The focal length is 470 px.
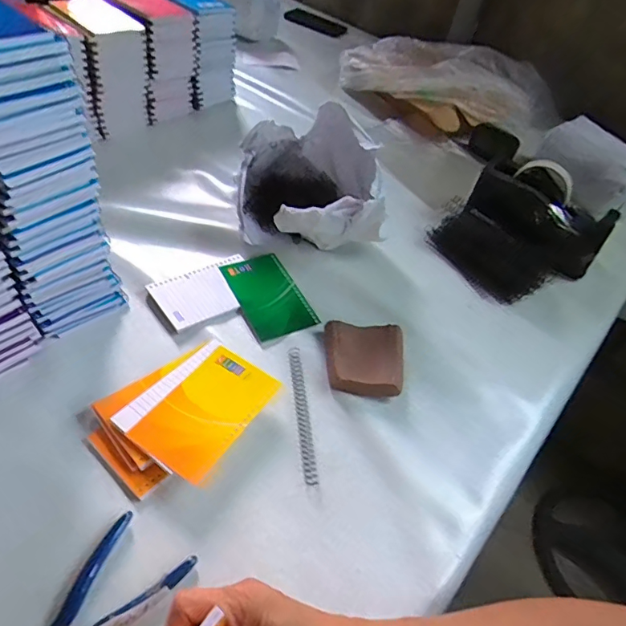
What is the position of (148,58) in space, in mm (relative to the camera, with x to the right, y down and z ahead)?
(-264, -406, 754)

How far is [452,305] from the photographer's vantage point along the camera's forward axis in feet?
2.044

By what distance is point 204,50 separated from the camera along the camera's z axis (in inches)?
32.81

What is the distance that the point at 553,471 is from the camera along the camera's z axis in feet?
4.988

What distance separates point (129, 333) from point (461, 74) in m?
0.835

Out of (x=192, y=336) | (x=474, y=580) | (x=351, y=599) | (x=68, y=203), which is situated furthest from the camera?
(x=474, y=580)

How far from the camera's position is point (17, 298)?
1.435 ft

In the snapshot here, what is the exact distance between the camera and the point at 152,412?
426 millimetres

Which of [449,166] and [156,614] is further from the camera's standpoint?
[449,166]

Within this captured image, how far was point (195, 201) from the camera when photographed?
698 millimetres

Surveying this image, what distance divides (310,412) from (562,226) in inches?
19.14

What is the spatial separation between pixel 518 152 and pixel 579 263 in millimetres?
369

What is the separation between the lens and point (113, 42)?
0.695 metres

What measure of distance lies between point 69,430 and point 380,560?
0.986 ft

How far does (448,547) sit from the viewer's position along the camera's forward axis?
1.328 ft

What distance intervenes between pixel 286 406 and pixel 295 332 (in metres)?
0.097

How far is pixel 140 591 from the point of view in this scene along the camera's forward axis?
13.57 inches

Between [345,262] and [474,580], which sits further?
[474,580]

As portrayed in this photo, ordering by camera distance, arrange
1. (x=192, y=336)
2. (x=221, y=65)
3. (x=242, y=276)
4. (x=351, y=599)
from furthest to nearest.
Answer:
(x=221, y=65), (x=242, y=276), (x=192, y=336), (x=351, y=599)

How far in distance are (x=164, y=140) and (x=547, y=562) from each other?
1437 millimetres

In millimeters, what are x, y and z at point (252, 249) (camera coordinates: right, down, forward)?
(-81, -85, 628)

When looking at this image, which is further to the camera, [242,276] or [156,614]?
[242,276]

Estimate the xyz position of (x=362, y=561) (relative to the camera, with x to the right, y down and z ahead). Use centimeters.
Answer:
(4.1, 20.8, 39.1)
